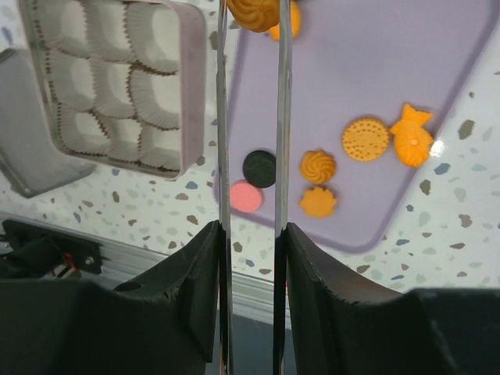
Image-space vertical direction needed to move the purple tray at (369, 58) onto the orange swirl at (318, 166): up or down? down
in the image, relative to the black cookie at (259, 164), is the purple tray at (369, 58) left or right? right
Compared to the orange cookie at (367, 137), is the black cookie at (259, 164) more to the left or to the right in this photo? left
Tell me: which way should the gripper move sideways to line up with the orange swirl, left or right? right
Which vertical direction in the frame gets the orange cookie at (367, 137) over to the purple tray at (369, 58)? up
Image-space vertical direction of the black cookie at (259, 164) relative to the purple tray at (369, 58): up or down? down
